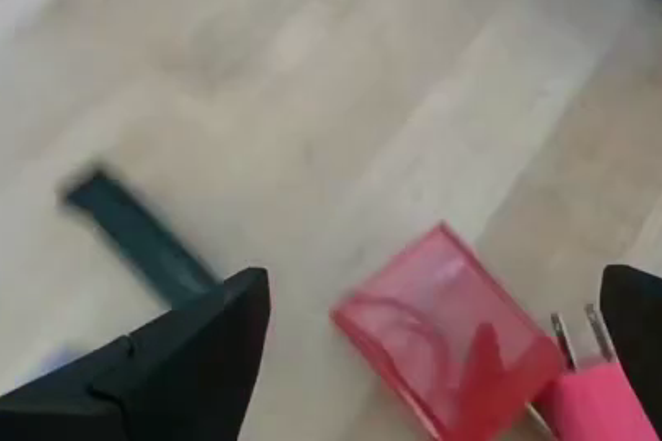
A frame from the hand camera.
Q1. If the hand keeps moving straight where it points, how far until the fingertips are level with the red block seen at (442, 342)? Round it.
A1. 3 centimeters

